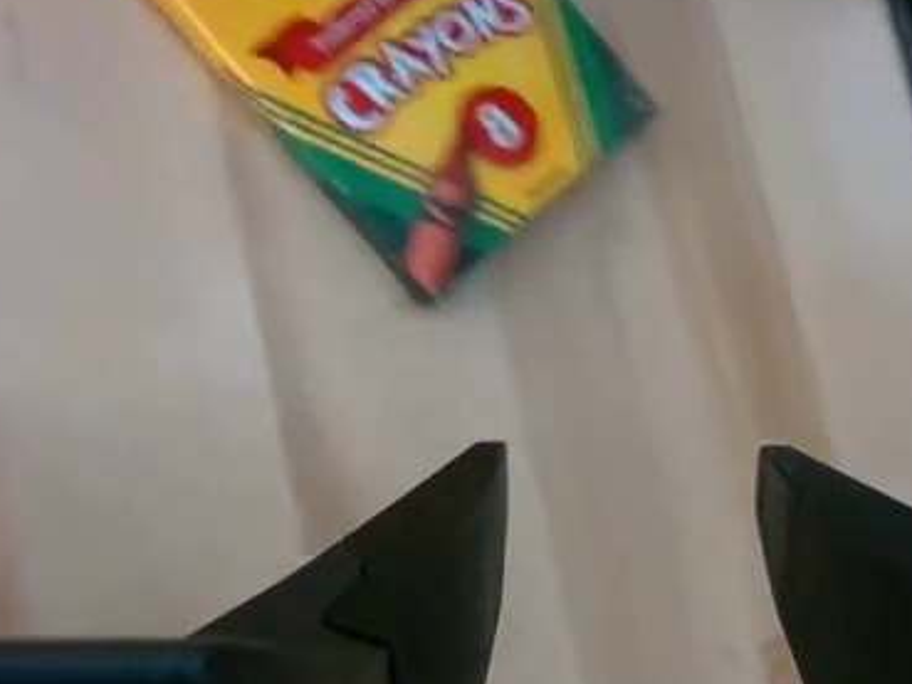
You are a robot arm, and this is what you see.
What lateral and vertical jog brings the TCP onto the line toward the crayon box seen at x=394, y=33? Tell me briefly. Move 1.7 in left and 2.3 in up.
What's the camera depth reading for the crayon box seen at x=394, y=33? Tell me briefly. I'd estimate 6.4 in.
